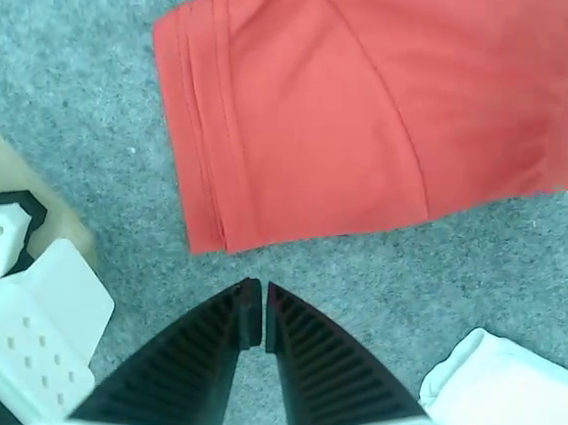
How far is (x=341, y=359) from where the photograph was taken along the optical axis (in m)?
0.10

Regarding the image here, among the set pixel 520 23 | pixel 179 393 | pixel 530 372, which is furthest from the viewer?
pixel 530 372

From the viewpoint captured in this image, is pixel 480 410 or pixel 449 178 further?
pixel 480 410

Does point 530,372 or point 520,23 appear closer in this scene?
point 520,23

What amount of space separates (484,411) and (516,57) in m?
0.21

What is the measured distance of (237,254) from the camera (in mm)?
226

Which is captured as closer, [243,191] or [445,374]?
[243,191]

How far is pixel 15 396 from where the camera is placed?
132mm

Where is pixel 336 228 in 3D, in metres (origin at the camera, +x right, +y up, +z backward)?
(0.026, -0.008, -0.219)

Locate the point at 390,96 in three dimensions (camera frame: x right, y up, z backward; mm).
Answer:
(48, 52, -200)

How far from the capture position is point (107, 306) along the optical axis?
20.3 centimetres

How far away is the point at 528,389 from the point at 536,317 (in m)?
0.05

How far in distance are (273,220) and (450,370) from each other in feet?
0.49

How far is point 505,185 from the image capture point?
20.3cm

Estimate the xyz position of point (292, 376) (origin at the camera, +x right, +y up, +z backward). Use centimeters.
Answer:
(0.2, -3.6, -9.6)

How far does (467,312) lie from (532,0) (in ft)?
0.54

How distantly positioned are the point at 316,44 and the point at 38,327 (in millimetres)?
154

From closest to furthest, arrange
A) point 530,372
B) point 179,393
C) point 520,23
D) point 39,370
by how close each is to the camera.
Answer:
1. point 179,393
2. point 39,370
3. point 520,23
4. point 530,372

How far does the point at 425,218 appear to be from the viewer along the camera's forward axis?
0.687 ft

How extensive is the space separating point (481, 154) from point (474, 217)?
0.05 m

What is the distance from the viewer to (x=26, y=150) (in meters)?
0.20

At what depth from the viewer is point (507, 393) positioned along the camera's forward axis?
0.27 metres

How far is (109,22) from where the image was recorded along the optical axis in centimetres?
18.5
